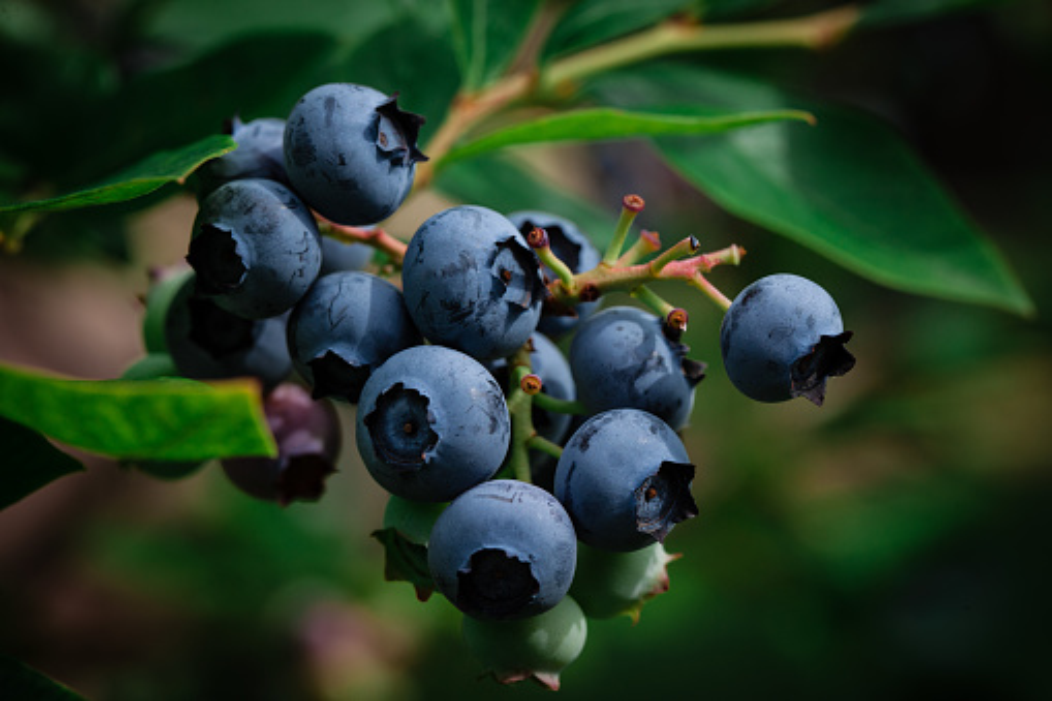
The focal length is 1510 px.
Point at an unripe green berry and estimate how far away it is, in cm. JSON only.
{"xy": [530, 644], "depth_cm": 14.9}
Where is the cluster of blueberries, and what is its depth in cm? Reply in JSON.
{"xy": [457, 375], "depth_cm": 14.1}
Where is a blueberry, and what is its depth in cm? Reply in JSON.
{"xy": [432, 424], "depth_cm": 13.9}
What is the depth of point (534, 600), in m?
0.141
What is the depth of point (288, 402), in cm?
17.6
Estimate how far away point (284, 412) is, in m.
0.175
